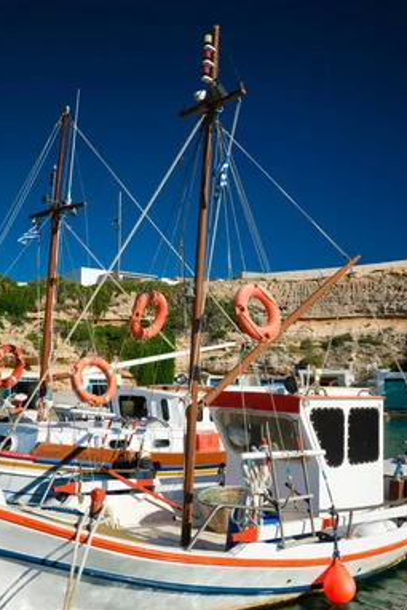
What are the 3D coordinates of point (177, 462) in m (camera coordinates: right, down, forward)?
(-0.73, 4.49, 16.14)

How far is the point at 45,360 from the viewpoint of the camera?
1914 cm

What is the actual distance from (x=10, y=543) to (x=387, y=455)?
84.1 feet

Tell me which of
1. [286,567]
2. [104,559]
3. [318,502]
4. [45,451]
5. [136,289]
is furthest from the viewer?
[136,289]

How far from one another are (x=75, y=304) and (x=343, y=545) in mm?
47046

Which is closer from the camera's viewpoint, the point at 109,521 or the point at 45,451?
the point at 109,521

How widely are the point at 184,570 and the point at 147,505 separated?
143 inches

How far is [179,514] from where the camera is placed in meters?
11.3

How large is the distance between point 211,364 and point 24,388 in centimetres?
3223

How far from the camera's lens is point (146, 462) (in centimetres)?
1544

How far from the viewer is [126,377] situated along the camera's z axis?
49.5 meters

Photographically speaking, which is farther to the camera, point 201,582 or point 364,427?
point 364,427

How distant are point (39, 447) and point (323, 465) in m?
7.96

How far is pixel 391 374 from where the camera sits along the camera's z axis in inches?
2424

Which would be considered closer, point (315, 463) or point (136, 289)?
point (315, 463)

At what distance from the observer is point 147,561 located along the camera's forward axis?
7660 millimetres

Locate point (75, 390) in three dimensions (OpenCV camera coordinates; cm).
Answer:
(-335, 226, 1488)

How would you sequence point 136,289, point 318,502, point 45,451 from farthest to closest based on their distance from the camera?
point 136,289, point 45,451, point 318,502

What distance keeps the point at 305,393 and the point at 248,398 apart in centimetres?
107

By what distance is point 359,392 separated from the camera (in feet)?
38.4

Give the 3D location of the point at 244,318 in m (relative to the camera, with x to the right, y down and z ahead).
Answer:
(0.72, 0.26, 10.22)

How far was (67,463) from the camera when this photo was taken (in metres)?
14.6

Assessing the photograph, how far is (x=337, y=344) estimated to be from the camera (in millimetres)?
74292
